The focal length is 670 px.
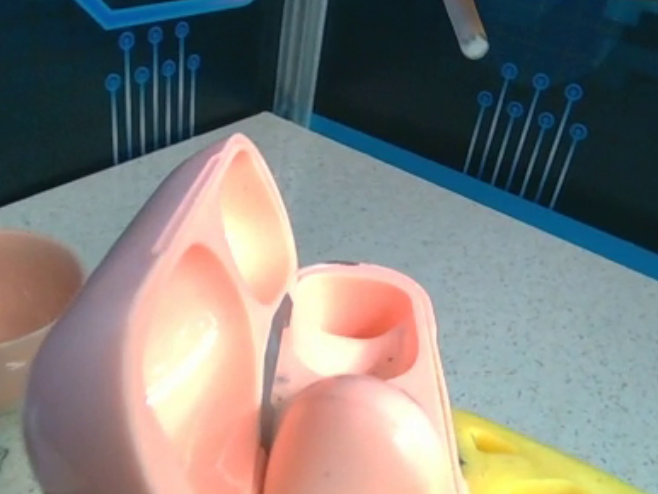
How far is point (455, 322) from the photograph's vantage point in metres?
0.546

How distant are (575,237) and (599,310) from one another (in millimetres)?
145

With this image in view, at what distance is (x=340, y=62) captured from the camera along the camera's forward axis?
84.0 cm

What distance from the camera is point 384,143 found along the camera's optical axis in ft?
2.776

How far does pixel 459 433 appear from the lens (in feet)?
0.258

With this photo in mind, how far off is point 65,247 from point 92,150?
267 millimetres

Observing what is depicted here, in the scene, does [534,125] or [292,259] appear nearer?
[292,259]

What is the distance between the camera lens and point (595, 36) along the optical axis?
0.653 metres

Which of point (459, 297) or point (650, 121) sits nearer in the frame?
point (459, 297)

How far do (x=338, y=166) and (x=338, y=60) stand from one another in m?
0.170

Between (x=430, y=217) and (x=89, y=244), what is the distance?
1.089 ft

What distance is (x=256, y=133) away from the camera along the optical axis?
797 mm

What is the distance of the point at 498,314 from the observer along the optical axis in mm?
562

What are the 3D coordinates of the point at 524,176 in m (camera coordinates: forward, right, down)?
(0.757, 0.224, -0.082)

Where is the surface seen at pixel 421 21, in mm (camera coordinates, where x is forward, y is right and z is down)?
(755, 108, -262)

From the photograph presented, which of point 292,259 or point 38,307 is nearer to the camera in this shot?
point 292,259

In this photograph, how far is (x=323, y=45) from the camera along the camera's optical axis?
845 millimetres

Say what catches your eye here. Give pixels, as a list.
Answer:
- open pink plastic case (155, 384)
